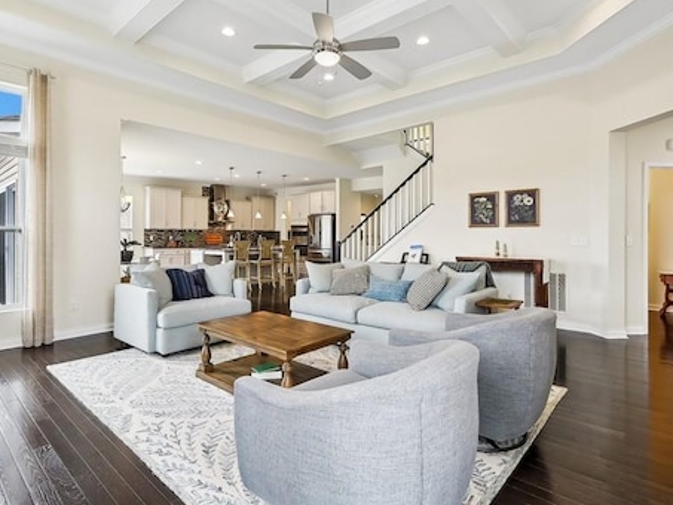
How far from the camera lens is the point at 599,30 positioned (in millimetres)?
4113

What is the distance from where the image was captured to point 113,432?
256 cm

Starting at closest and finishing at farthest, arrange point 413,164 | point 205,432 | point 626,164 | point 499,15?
point 205,432 → point 499,15 → point 626,164 → point 413,164

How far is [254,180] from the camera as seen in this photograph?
11.0 meters

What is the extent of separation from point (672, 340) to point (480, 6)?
14.6ft

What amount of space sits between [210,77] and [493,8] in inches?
144

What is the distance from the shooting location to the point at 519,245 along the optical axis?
18.6 ft

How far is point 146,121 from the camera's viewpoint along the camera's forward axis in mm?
5334

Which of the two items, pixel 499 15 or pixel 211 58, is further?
pixel 211 58

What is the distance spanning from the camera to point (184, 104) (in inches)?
227

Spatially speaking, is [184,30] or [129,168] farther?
[129,168]

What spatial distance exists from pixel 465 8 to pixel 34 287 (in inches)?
213

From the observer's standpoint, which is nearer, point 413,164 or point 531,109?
point 531,109

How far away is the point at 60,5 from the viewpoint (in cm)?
405

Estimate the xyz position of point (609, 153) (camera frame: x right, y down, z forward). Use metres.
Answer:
(3.33, -1.21, 4.85)

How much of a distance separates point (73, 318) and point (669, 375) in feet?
20.4

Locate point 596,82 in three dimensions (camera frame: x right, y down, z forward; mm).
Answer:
(3208, -2110, 4885)

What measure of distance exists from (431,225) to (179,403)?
4805mm

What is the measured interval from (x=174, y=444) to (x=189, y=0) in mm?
4090

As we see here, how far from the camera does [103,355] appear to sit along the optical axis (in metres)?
4.08

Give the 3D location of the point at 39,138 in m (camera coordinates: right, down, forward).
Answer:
(-3.26, -1.26, 4.32)

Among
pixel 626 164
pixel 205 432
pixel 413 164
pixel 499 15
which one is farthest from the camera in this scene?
pixel 413 164

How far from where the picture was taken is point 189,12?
4217 mm
